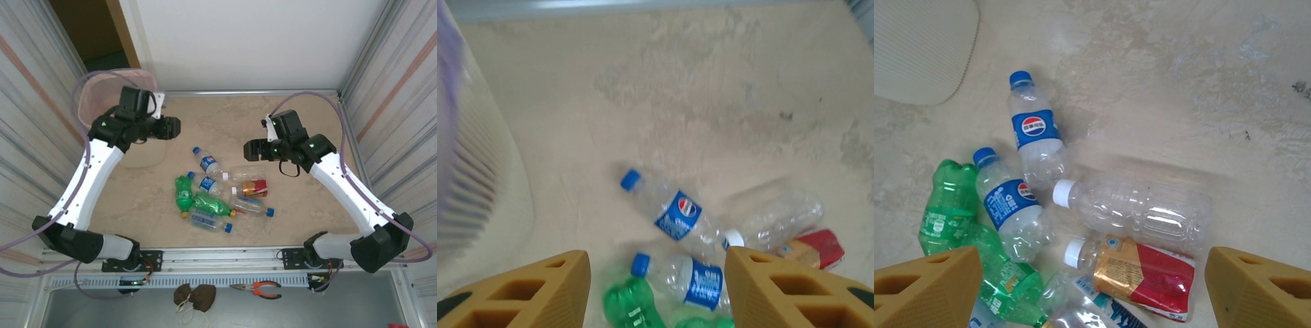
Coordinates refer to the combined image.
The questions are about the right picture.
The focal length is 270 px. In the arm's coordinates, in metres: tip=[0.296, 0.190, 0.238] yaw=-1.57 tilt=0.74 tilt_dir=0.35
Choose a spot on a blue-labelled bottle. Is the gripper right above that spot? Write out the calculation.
Blue-labelled bottle: at (1034, 133)
Where the gripper would land: (1148, 236)
Offset right in the image ≈ -0.124 m
Offset up in the image ≈ 0.112 m
Image right, in the arm's axes = (cos(yaw), sin(yaw)) = (cos(-1.57), sin(-1.57)) = (0.001, -1.000)
Image up, in the arm's axes = (-sin(yaw), cos(yaw)) = (1.000, 0.001)
Move = offset right × image right + offset up × image up = -0.124 × (0.001, -1.000) + 0.112 × (1.000, 0.001) = (0.112, 0.124) m
New position = tip + move = (0.296, 0.190) + (0.112, 0.124) = (0.408, 0.314) m
Distance to move = √(0.112² + 0.124²) = 0.167 m
Lined up (within 0.02 m)? 0.167 ≥ 0.02, so no
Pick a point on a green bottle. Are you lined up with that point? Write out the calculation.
Green bottle: at (945, 212)
Where the gripper would land: (1148, 236)
Offset right in the image ≈ -0.245 m
Offset up in the image ≈ 0.024 m
Image right, in the arm's axes = (cos(yaw), sin(yaw)) = (cos(-1.57), sin(-1.57)) = (0.001, -1.000)
Image up, in the arm's axes = (-sin(yaw), cos(yaw)) = (1.000, 0.001)
Move = offset right × image right + offset up × image up = -0.245 × (0.001, -1.000) + 0.024 × (1.000, 0.001) = (0.024, 0.245) m
New position = tip + move = (0.296, 0.190) + (0.024, 0.245) = (0.320, 0.435) m
Distance to move = √(0.024² + 0.245²) = 0.246 m
Lined up (within 0.02 m)? 0.246 ≥ 0.02, so no
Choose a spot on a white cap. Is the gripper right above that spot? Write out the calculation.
White cap: at (1063, 192)
Where the gripper would land: (1148, 236)
Offset right in the image ≈ -0.091 m
Offset up in the image ≈ 0.044 m
Image right, in the arm's axes = (cos(yaw), sin(yaw)) = (cos(-1.57), sin(-1.57)) = (0.001, -1.000)
Image up, in the arm's axes = (-sin(yaw), cos(yaw)) = (1.000, 0.001)
Move = offset right × image right + offset up × image up = -0.091 × (0.001, -1.000) + 0.044 × (1.000, 0.001) = (0.044, 0.091) m
New position = tip + move = (0.296, 0.190) + (0.044, 0.091) = (0.340, 0.281) m
Distance to move = √(0.044² + 0.091²) = 0.101 m
Lined up (within 0.02 m)? 0.101 ≥ 0.02, so no
